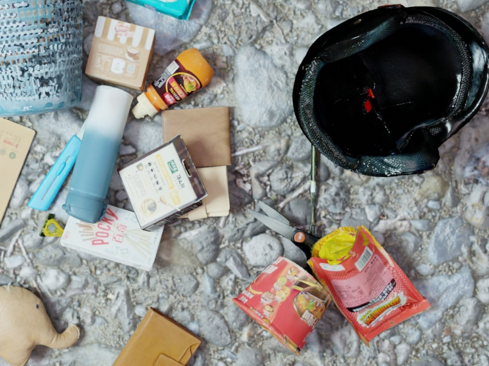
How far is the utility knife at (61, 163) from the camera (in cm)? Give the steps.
Edges: (84, 125), (29, 207)
Real size across the view: about 16.5 cm
Size in pixels = sqrt((84 - 29)^2 + (207 - 125)^2) = 99 px
Focal length: about 590 px
Distance from the camera = focal length * real size / size in pixels = 590 * 16.5 / 99 = 98.3 cm
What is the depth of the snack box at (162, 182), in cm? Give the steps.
Edges: (149, 151), (179, 217)
Real size across the view: about 11.7 cm
Size in pixels = sqrt((179 - 149)^2 + (217 - 151)^2) = 72 px
Distance from the camera = focal length * real size / size in pixels = 590 * 11.7 / 72 = 95.9 cm
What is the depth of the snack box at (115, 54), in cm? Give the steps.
Edges: (127, 22), (111, 84)
Real size across the view: about 10.5 cm
Size in pixels = sqrt((127 - 111)^2 + (84 - 22)^2) = 64 px
Distance from the camera = focal length * real size / size in pixels = 590 * 10.5 / 64 = 96.8 cm
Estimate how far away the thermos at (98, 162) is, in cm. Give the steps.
Edges: (115, 87), (81, 220)
Real size across the view: about 22.3 cm
Size in pixels = sqrt((115 - 81)^2 + (220 - 87)^2) = 137 px
Distance from the camera = focal length * real size / size in pixels = 590 * 22.3 / 137 = 96.0 cm
